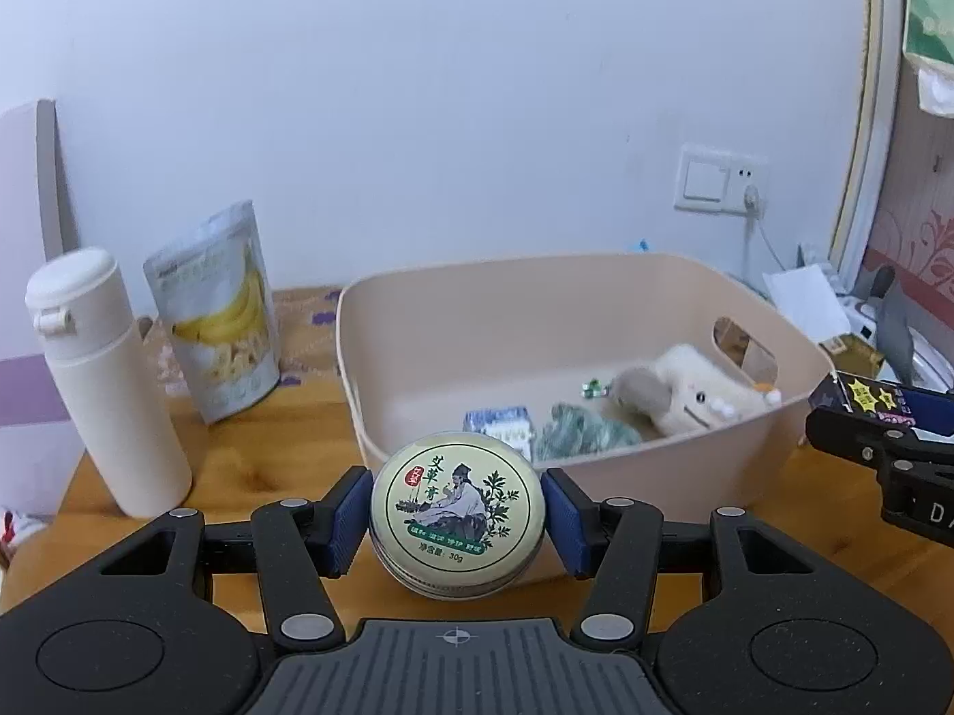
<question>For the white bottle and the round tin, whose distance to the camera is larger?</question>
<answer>The white bottle</answer>
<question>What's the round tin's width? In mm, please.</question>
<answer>46 mm</answer>
